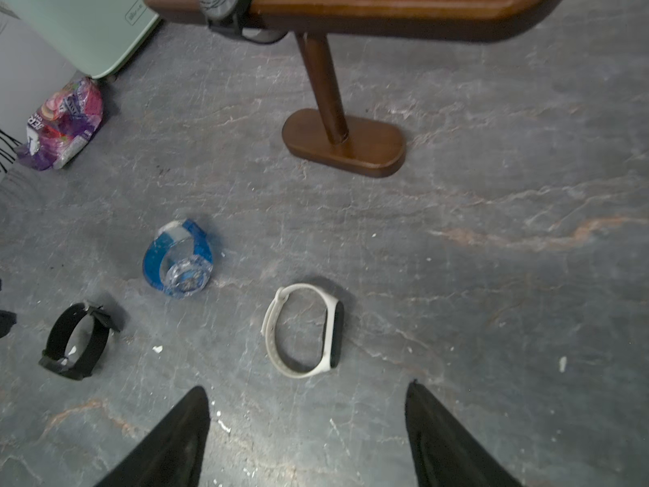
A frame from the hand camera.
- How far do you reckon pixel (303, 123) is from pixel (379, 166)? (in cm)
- It's about 9.3 cm.
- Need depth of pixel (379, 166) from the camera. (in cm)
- I'd estimate 24.0 cm.
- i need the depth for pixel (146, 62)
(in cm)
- I'd estimate 42.1 cm.
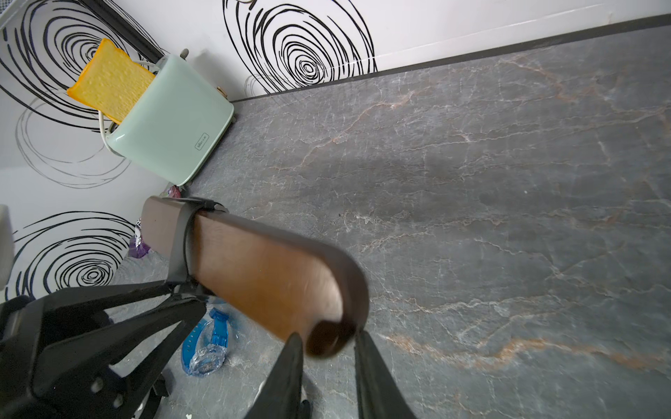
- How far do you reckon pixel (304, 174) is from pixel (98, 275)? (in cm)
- It's about 65.7 cm.
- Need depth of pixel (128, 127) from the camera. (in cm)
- I'd estimate 44.6 cm.
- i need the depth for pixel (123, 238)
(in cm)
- I'd estimate 64.8 cm.
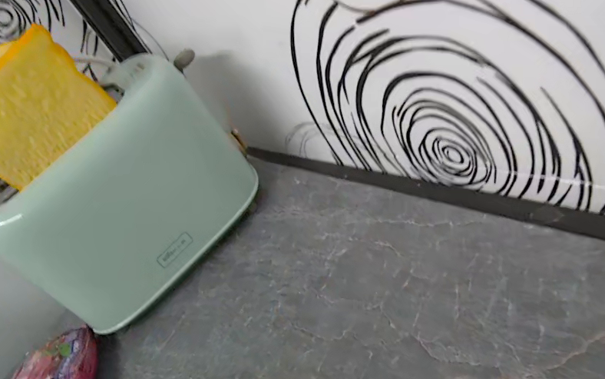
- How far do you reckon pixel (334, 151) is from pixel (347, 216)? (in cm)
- It's about 10.7 cm.
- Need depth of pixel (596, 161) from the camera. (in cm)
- I'd estimate 35.5 cm.
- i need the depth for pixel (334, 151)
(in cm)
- I'd estimate 57.7 cm.
